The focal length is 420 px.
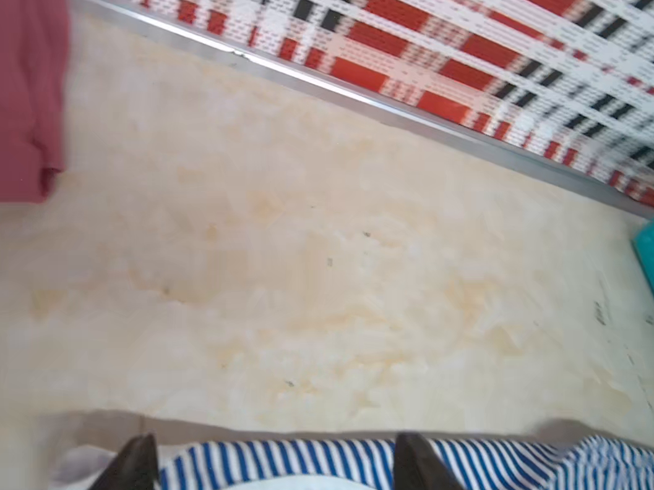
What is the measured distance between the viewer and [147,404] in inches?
9.17

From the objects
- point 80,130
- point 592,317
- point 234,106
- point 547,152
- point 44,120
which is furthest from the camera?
point 547,152

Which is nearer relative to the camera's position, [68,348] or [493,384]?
[68,348]

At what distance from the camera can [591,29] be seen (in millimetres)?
436

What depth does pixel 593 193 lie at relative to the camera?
577 millimetres

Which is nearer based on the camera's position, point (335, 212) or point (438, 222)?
point (335, 212)

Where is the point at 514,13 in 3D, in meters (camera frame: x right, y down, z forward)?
(0.176, -0.209, 0.417)

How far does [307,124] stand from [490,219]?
0.207 meters

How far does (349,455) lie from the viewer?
0.268m

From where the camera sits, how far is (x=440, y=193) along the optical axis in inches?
16.88

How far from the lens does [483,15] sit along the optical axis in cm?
41.7

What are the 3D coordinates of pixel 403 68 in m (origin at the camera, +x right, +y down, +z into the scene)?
(0.081, -0.183, 0.467)

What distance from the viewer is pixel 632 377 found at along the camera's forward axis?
440mm

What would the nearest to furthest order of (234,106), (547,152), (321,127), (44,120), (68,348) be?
(68,348) → (44,120) → (234,106) → (321,127) → (547,152)

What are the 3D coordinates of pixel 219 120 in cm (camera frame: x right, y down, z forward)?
(-9.2, -10.0, 34.0)

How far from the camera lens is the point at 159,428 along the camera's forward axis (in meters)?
0.231

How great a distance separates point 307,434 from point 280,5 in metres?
0.359

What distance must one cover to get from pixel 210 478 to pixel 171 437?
3.2 cm

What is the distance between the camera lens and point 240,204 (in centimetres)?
31.6

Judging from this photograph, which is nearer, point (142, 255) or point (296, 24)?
point (142, 255)

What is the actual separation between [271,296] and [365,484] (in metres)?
0.123

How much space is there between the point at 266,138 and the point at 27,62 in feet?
0.603

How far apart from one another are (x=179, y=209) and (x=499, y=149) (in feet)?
1.287
